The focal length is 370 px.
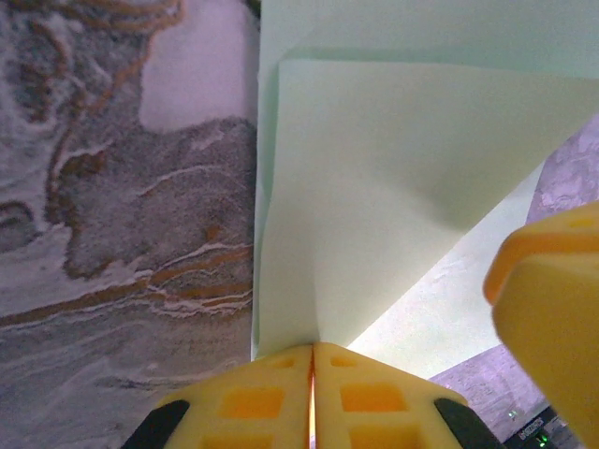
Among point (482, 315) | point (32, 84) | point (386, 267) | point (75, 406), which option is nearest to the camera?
point (32, 84)

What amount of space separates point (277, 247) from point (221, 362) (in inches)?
1.13

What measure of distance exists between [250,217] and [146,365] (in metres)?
0.033

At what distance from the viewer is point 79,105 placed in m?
0.042

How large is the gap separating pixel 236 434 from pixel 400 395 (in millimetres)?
29

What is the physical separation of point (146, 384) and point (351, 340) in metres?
0.051

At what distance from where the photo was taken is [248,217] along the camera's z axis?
0.063 metres

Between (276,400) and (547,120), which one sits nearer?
(276,400)

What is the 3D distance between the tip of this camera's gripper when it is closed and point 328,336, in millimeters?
10

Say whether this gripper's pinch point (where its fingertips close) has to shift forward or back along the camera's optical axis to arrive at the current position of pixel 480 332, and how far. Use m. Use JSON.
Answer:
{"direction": "forward", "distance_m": 0.055}

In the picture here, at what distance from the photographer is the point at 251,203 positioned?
6.1cm

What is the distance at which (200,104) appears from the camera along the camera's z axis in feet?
0.162

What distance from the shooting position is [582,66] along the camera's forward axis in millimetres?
91

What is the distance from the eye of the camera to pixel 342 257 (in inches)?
3.04

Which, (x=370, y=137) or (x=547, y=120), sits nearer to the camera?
(x=370, y=137)

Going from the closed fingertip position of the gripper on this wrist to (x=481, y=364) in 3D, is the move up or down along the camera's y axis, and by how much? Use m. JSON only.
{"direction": "down", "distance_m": 0.034}

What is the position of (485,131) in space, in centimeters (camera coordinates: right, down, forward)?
(4.0, -2.0, 8.0)

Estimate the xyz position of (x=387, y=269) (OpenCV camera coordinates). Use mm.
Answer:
(20, 11, 88)

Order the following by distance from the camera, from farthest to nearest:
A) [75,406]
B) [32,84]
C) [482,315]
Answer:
[482,315]
[75,406]
[32,84]

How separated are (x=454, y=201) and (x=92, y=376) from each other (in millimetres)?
82

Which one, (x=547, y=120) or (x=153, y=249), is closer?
(x=153, y=249)

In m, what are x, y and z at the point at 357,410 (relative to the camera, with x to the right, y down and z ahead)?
(0.010, 0.035, 0.069)

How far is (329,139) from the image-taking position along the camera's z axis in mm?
61

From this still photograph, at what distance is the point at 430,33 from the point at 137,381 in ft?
0.264

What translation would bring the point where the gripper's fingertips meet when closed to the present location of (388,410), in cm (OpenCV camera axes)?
(1.5, 0.0, -2.5)

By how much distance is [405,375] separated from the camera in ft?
0.233

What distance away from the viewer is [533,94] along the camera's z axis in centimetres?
8.4
